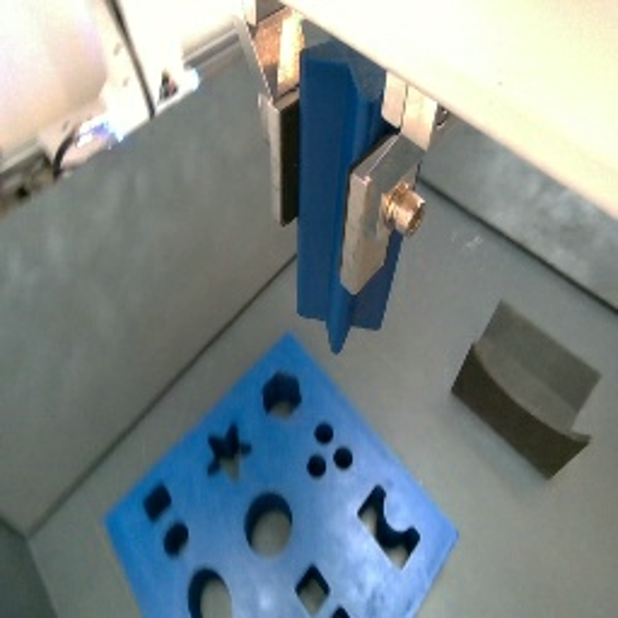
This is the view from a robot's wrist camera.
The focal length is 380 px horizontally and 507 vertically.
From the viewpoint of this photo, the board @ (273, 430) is 37.8 centimetres away.
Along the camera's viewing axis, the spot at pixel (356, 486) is 35.1 centimetres out.
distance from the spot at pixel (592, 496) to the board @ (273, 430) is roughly 33.6 centimetres
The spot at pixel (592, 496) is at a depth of 39.1 centimetres.
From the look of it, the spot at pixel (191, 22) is 85.5 centimetres from the camera.
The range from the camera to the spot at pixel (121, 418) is 42.6 centimetres.
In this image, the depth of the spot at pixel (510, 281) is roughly 52.7 centimetres.
